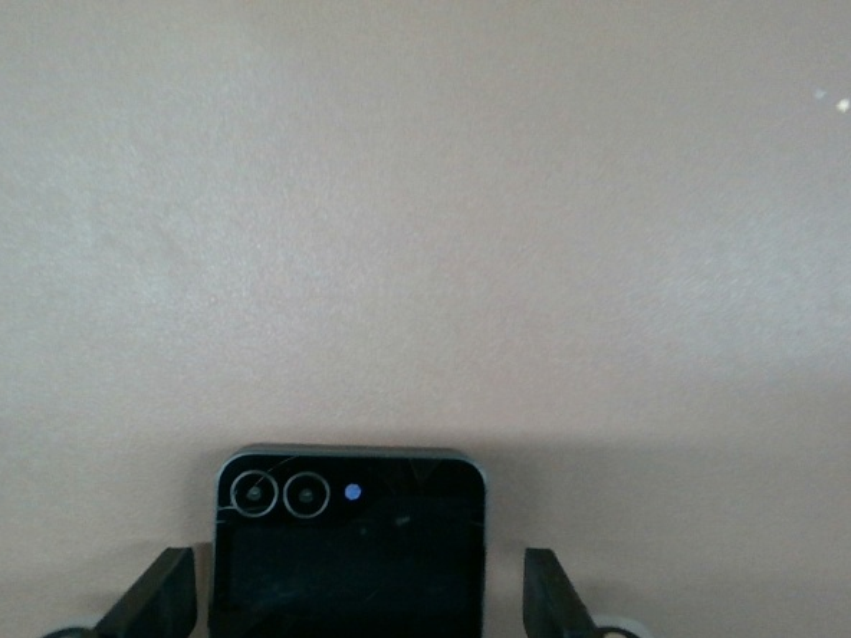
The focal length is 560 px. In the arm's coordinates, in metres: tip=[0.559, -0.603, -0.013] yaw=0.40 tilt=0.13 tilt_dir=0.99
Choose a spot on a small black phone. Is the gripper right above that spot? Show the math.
Small black phone: at (350, 589)
Going straight down, the gripper lands at: (360, 561)
Gap right in the image ≈ -0.004 m
Gap up in the image ≈ 0.002 m
Image right, in the arm's axes = (cos(yaw), sin(yaw)) = (cos(0.40), sin(0.40)) = (0.921, 0.389)
Image up, in the arm's axes = (-sin(yaw), cos(yaw)) = (-0.389, 0.921)
Move = gap right × image right + gap up × image up = -0.004 × (0.921, 0.389) + 0.002 × (-0.389, 0.921) = (-0.004, 0.000) m
Goal = tip + move = (0.559, -0.603) + (-0.004, 0.000) = (0.555, -0.603) m
Length of the move = √((-0.004)² + 0.000²) = 0.004 m
Lined up (within 0.02 m)? 0.004 < 0.02, so yes
